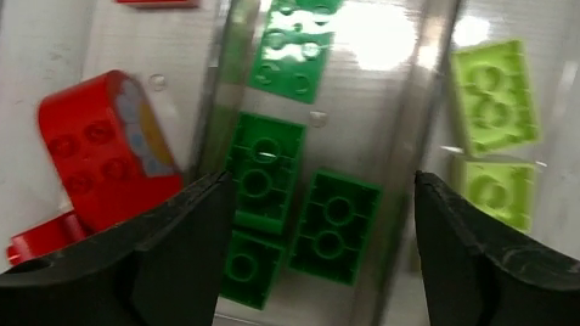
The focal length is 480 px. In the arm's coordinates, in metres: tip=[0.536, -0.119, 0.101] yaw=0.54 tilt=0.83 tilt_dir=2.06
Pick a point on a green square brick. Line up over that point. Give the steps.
Green square brick: at (342, 203)
Where the gripper would land: (321, 153)
Offset right in the picture ≈ 0.009 m
Offset up in the picture ≈ -0.020 m
Picture right, in the arm's axes = (cos(yaw), sin(yaw)) = (cos(0.54), sin(0.54)) = (0.858, 0.514)
Picture up, in the arm's axes = (-sin(yaw), cos(yaw)) = (-0.514, 0.858)
Move = offset right * picture right + offset up * picture up = 0.009 * (0.858, 0.514) + (-0.020) * (-0.514, 0.858) = (0.018, -0.013) m
Target = tip + move = (0.536, -0.119) + (0.018, -0.013) = (0.554, -0.132) m
Distance to move = sqrt(0.018^2 + (-0.013)^2) = 0.022 m
Lined up before moving (within 0.02 m)? 0.022 >= 0.02, so no
